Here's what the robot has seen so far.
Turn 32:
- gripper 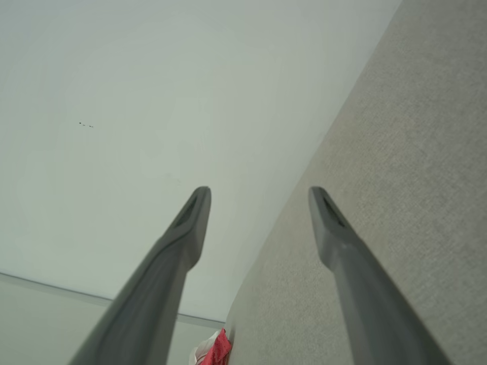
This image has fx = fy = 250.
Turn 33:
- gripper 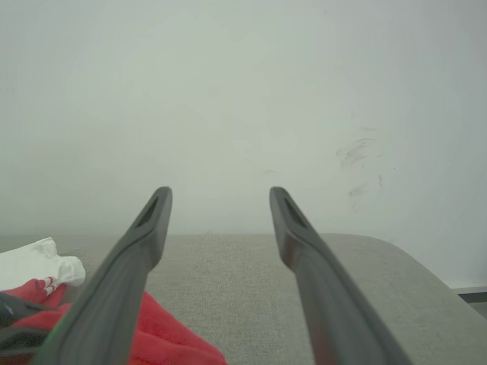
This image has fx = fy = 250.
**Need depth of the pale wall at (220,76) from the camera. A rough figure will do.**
about 490 millimeters

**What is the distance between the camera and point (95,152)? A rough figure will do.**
about 509 millimeters

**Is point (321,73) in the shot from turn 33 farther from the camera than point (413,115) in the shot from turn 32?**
yep

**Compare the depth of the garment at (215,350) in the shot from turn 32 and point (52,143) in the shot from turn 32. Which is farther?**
point (52,143) in the shot from turn 32

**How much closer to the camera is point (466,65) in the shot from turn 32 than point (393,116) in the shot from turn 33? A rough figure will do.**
379 millimeters

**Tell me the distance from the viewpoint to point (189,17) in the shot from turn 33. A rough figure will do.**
about 450 millimeters

